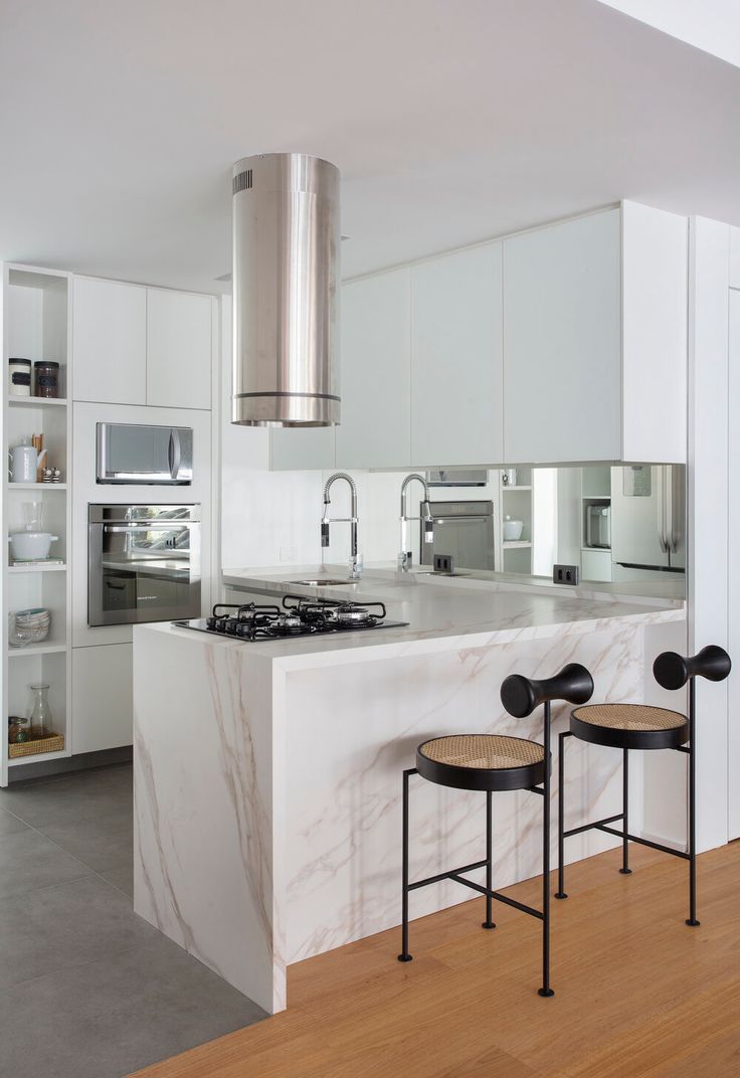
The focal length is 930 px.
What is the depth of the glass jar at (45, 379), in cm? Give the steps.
Edge pixels: (46, 360), (46, 398)
True span ≈ 18.0 cm
Apparent span = 398 - 360 = 38 px
Distance = focal length · true span / apparent span = 930 · 18.0 / 38 = 440.5 cm
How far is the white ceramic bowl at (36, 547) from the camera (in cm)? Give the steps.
Edge pixels: (9, 541), (58, 541)
True span ≈ 23.3 cm
Apparent span = 58 - 9 = 49 px
Distance = focal length · true span / apparent span = 930 · 23.3 / 49 = 442.2 cm
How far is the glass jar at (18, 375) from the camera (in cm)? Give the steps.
Edge pixels: (20, 358), (20, 397)
True span ≈ 18.5 cm
Apparent span = 397 - 358 = 39 px
Distance = focal length · true span / apparent span = 930 · 18.5 / 39 = 441.2 cm
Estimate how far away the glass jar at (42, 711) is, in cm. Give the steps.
Edge pixels: (41, 683), (41, 739)
True span ≈ 27.3 cm
Apparent span = 739 - 683 = 56 px
Distance = focal length · true span / apparent span = 930 · 27.3 / 56 = 453.4 cm
